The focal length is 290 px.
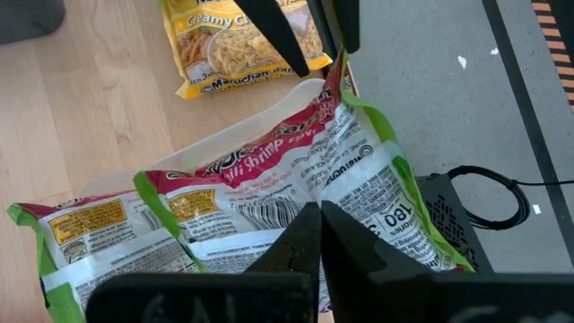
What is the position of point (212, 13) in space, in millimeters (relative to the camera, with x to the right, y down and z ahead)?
(-65, -130, 249)

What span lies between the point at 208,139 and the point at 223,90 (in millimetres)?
50

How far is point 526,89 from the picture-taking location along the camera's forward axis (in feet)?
4.243

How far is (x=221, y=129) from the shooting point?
27.5cm

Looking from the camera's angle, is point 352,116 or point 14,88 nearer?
point 352,116

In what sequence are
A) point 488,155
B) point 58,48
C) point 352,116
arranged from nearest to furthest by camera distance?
point 352,116 < point 58,48 < point 488,155

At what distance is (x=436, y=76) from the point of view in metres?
1.243

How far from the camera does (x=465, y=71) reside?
1.264m

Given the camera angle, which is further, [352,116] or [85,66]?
[85,66]

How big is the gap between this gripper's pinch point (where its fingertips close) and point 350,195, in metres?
0.015

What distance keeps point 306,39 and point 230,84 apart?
7.9 cm

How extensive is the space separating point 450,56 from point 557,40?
54.5cm

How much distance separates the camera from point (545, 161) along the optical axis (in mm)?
1270

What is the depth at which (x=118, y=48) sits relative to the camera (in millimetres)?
270

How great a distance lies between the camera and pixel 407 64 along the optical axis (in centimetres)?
123.1

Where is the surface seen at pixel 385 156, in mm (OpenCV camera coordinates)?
(36, -3, 106)

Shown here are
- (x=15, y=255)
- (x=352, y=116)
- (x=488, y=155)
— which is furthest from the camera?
(x=488, y=155)

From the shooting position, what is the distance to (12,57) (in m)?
0.258

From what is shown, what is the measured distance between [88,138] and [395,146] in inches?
10.54

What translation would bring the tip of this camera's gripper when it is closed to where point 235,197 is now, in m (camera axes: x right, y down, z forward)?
(-0.033, -0.004, 0.016)

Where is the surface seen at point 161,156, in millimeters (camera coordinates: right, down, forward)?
(-116, -7, 266)

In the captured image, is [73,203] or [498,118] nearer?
[73,203]

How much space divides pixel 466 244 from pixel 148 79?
632 mm

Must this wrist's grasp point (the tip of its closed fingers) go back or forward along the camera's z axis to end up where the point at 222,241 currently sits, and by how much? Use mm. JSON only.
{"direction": "forward", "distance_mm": 24}

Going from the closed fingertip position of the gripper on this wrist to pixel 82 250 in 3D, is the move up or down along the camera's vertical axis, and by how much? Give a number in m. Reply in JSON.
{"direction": "down", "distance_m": 0.026}

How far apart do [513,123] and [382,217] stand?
59.84 inches

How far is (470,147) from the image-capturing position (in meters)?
1.232
